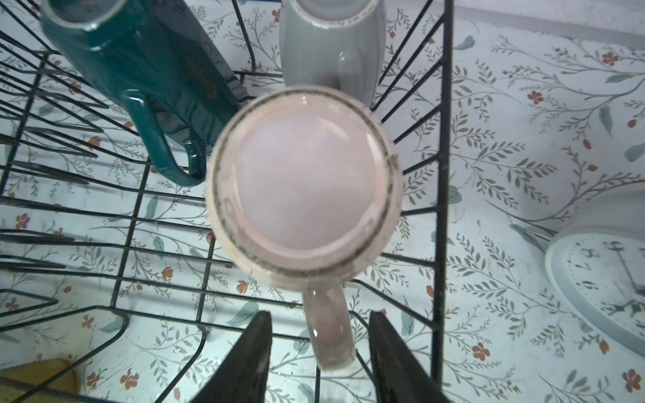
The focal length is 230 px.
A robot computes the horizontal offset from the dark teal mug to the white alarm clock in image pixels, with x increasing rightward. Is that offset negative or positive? Positive.
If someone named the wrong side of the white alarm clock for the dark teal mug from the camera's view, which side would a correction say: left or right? Left.
